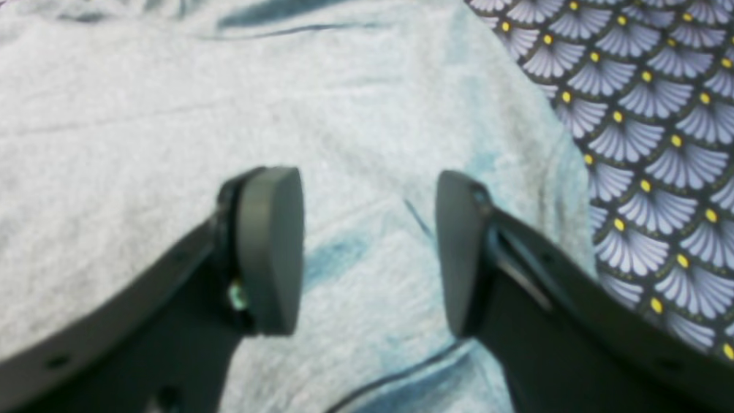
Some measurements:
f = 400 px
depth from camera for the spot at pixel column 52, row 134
approx. 245 millimeters

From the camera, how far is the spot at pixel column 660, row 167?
approx. 198 millimeters

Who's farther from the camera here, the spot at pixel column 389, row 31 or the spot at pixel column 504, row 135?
the spot at pixel column 389, row 31

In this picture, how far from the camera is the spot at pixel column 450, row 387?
approx. 162 millimeters

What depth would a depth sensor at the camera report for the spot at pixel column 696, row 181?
approx. 192 millimeters

